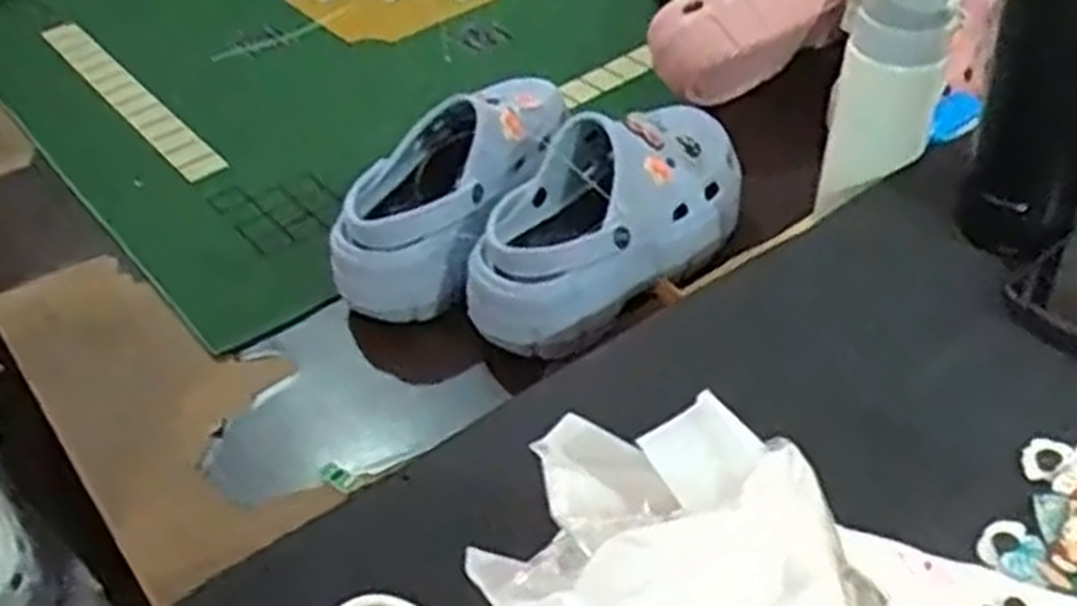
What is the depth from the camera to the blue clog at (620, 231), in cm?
78.1
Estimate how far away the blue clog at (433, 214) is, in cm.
79.8
